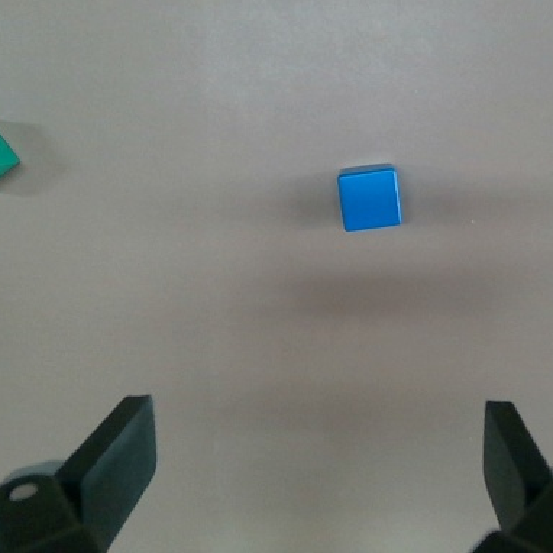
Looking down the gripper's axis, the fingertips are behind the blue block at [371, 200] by thirty-two centimetres.
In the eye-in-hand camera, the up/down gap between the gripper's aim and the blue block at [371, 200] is three centimetres up.
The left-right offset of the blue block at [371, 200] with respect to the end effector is two centimetres to the right.
